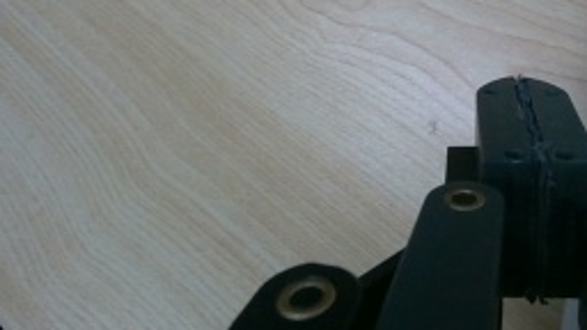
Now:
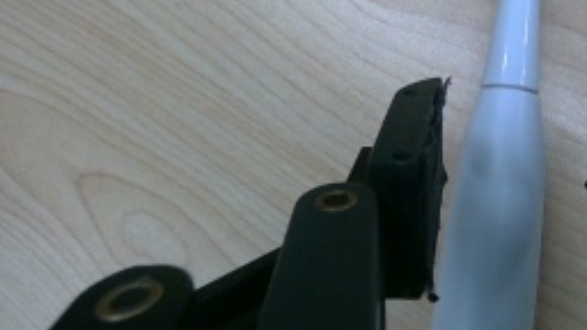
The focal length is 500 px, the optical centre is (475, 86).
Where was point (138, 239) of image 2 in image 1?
out of view
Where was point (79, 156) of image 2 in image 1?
out of view
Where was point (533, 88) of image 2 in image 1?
moved
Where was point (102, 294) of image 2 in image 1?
on the gripper
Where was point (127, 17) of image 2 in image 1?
out of view
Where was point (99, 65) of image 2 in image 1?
out of view
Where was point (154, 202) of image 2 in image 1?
out of view
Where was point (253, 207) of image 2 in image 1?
out of view
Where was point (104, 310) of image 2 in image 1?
on the gripper
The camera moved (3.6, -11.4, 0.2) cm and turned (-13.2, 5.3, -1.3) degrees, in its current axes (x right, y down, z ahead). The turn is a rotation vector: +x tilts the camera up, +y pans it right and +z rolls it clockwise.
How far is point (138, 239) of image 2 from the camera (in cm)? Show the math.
Match in image 1: out of view, so can't triangulate
Depth ≈ 14.4 cm
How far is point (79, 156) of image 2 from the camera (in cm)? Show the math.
Match in image 1: out of view, so can't triangulate
Depth ≈ 15.1 cm
